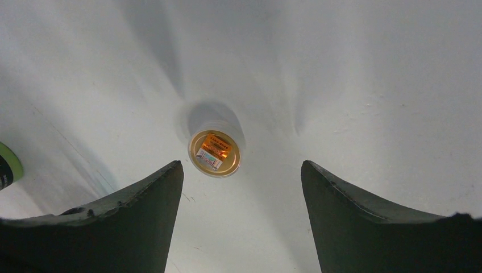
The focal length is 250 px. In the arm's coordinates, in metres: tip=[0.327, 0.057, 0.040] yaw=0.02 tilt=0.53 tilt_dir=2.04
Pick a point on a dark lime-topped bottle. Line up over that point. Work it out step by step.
Dark lime-topped bottle: at (11, 165)
Going straight down, the gripper lands at: (252, 145)
Offset right in the picture ≈ -0.234 m
Offset up in the picture ≈ -0.041 m
Picture right, in the arm's axes = (cos(yaw), sin(yaw)) = (cos(0.02), sin(0.02)) = (1.000, 0.020)
Picture up, in the arm's axes = (-sin(yaw), cos(yaw)) = (-0.020, 1.000)
Move = offset right * picture right + offset up * picture up = -0.234 * (1.000, 0.020) + (-0.041) * (-0.020, 1.000) = (-0.233, -0.046) m
Goal = tip + move = (0.327, 0.057) + (-0.233, -0.046) = (0.094, 0.011) m
Distance to move = sqrt((-0.233)^2 + (-0.046)^2) = 0.237 m
Lined up before the move (within 0.02 m)? 0.237 >= 0.02, so no
